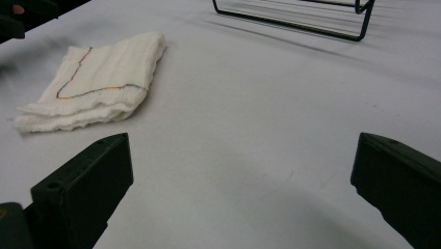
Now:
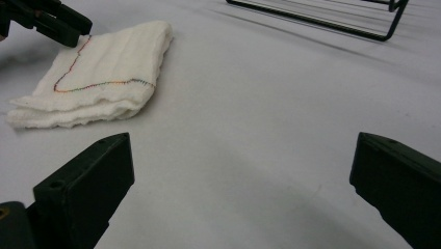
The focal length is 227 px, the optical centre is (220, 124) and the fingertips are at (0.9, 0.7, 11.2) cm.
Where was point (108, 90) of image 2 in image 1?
[105, 95]
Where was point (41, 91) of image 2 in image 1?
[45, 99]
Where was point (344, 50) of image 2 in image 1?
[322, 50]
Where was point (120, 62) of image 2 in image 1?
[116, 70]
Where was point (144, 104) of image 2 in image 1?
[136, 106]
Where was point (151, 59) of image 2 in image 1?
[144, 66]
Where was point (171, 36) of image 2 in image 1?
[164, 45]
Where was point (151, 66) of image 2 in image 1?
[144, 72]
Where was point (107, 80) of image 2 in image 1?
[104, 86]
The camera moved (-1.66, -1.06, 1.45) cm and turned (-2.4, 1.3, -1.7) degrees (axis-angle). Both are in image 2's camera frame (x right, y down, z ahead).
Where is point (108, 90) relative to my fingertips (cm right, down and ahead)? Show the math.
Match in image 1: (105, 95)
Lens distortion: small
Corrected for the turn = (105, 95) rotated by (2.4, -1.3, 1.7) degrees = (99, 81)
Parallax in x = 99 - 108 = -9 px, too small to triangulate
Estimated depth: about 20.4 cm
Right of the camera = (x - centre x) * depth / focal length = (108 - 220) * 20.4 / 227 = -10.1 cm
Down from the camera = (y - centre y) * depth / focal length = (90 - 124) * 20.4 / 227 = -3.1 cm
Offset = (right, down, depth) - fingertips = (-10.1, -3.1, 20.4) - (0.9, 0.7, 11.2) = (-11.0, -3.8, 9.2) cm
Would closing now pinch that exact spot? no
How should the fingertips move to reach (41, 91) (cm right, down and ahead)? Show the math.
Match in image 1: (45, 99)
Lens distortion: small
Corrected for the turn = (45, 99) rotated by (2.4, -1.3, 1.7) degrees = (37, 83)
Parallax in y = 83 - 91 = -8 px, too small to triangulate
Estimated depth: about 22.9 cm
Right of the camera: about -18.3 cm
Down from the camera: about -3.3 cm
Offset = (right, down, depth) - fingertips = (-18.3, -3.3, 22.9) - (0.9, 0.7, 11.2) = (-19.2, -4.0, 11.7) cm
Would closing now pinch that exact spot? no
